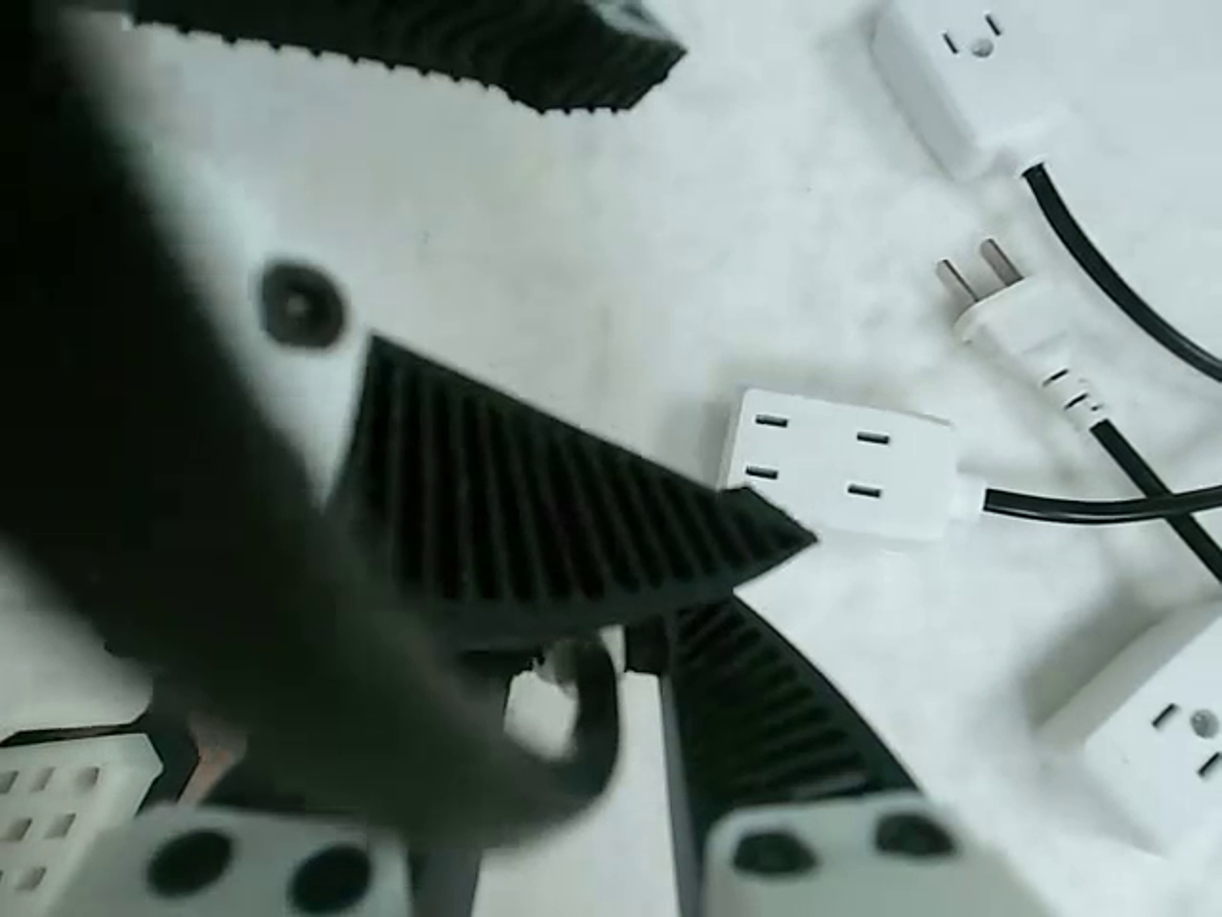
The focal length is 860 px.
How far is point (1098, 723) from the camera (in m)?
0.173
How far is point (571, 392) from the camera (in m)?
0.213
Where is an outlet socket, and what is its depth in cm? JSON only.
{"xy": [841, 470], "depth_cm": 18.3}
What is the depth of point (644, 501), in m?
0.082
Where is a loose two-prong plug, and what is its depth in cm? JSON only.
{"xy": [1005, 308], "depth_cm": 20.5}
